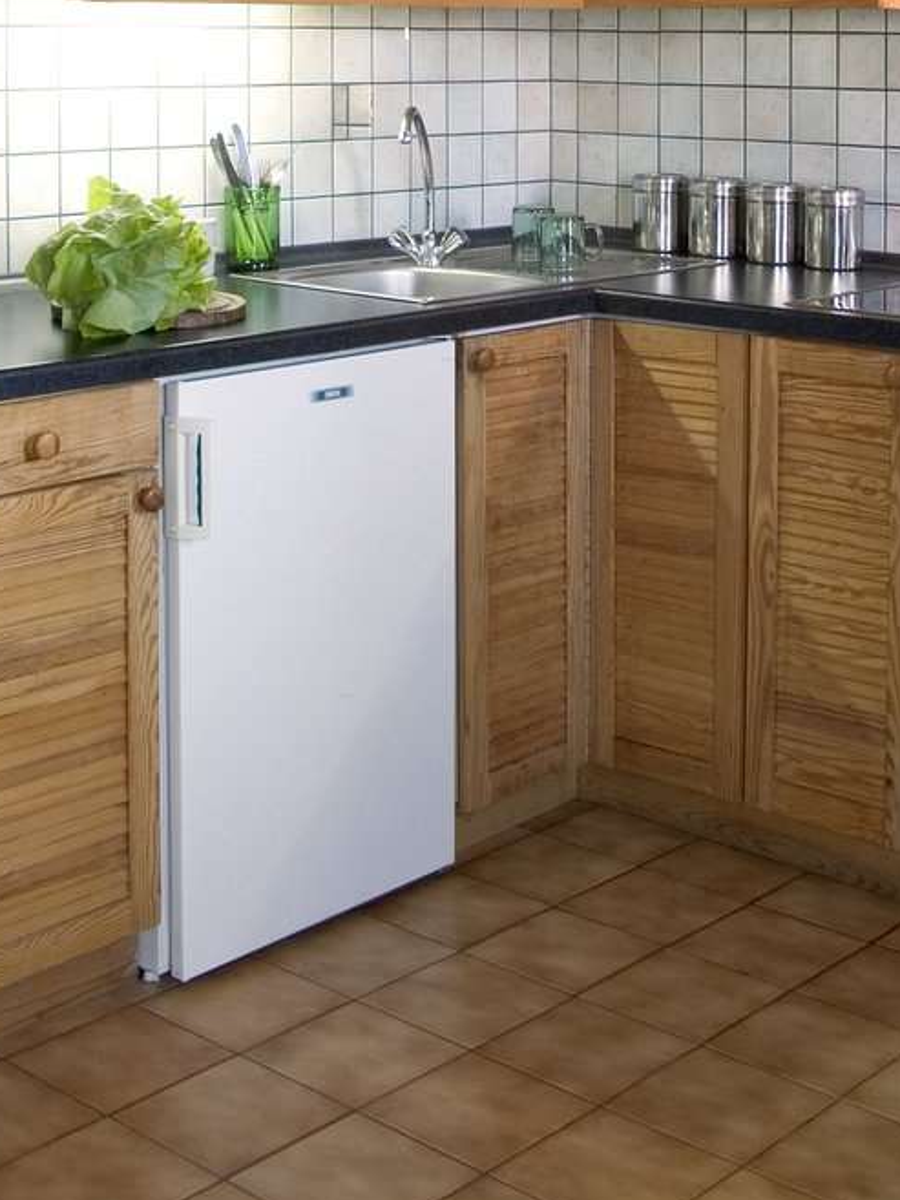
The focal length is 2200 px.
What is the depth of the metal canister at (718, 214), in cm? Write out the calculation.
Endpoints: (716, 176), (715, 261)
Physical size ≈ 16.0 cm
Size in the image = sqrt((716 - 715)^2 + (261 - 176)^2) = 85 px
Distance from the camera = focal length * physical size / size in the image = 2200 * 16.0 / 85 = 414.1 cm
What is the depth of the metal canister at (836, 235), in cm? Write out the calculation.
Endpoints: (832, 186), (832, 273)
Physical size ≈ 15.9 cm
Size in the image = 273 - 186 = 87 px
Distance from the camera = focal length * physical size / size in the image = 2200 * 15.9 / 87 = 402.1 cm
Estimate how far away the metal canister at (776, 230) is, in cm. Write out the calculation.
Endpoints: (772, 182), (772, 268)
Physical size ≈ 15.8 cm
Size in the image = 268 - 182 = 86 px
Distance from the camera = focal length * physical size / size in the image = 2200 * 15.8 / 86 = 404.2 cm
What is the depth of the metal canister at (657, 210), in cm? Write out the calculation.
Endpoints: (660, 173), (660, 256)
Physical size ≈ 16.2 cm
Size in the image = 256 - 173 = 83 px
Distance from the camera = focal length * physical size / size in the image = 2200 * 16.2 / 83 = 429.4 cm
